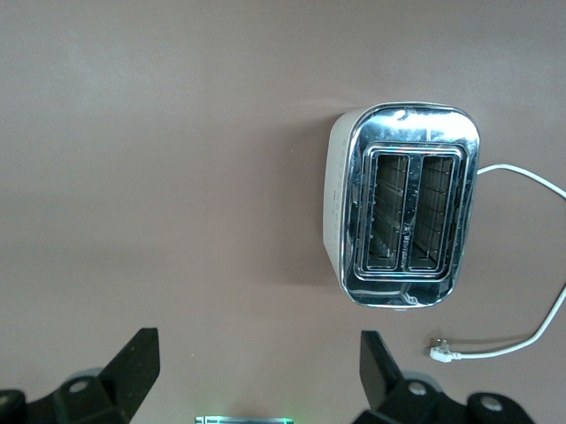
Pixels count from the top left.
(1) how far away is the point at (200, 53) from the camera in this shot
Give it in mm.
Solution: Approximately 516 mm.
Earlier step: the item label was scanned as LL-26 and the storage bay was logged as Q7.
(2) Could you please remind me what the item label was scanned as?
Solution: The item label was scanned as LL-26.
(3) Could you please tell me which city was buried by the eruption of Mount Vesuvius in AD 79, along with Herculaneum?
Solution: Pompeii was buried by that eruption along with Herculaneum.
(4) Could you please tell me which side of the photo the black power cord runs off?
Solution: The cord is actually white rather than black, and it runs off the right side of the photo.
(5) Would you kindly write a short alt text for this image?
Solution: A two-slot toaster with a shiny metal top on a plain greyish surface, with dark gripper fingers at the bottom edge.
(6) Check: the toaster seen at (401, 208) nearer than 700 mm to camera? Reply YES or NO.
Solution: YES
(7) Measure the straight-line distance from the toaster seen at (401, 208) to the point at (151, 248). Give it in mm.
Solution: The distance is about 418 mm.
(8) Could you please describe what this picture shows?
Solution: The picture looks down on a toaster with two long slots and a white cord, lying on a plain greyish-beige surface, with two black gripper fingers in the lower corners.
